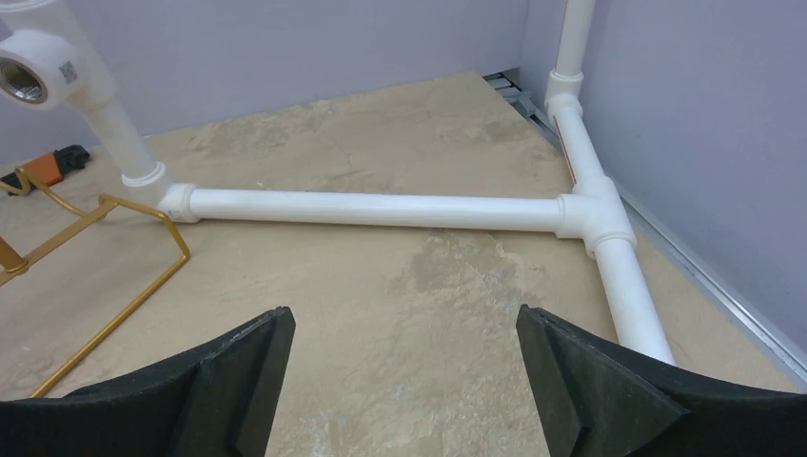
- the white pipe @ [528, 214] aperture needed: 2.5 centimeters
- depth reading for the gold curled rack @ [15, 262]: 26.2 centimeters
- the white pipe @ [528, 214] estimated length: 29.9 centimeters
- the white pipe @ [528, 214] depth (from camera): 31.8 centimeters
